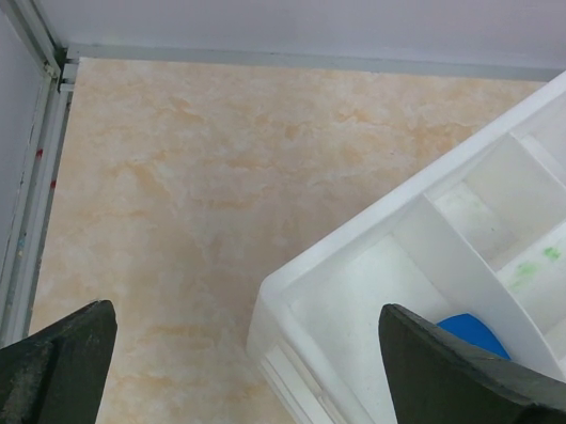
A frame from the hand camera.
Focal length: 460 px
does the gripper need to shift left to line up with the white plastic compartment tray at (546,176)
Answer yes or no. No
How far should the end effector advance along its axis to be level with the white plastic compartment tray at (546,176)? Approximately 105 mm.
